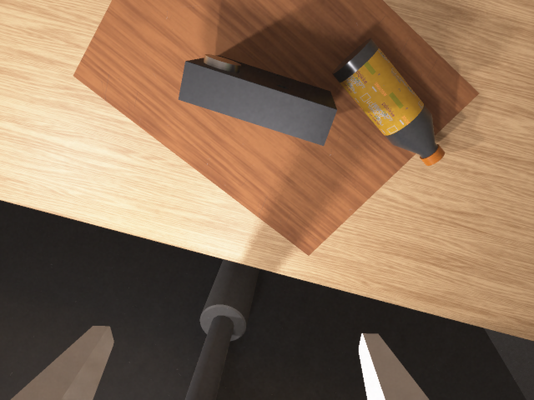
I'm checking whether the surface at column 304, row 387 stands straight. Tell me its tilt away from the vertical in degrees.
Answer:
0
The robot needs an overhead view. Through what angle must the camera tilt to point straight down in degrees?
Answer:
24
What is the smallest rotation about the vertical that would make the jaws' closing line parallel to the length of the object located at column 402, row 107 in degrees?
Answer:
45
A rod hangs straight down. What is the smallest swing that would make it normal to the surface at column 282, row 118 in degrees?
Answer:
0
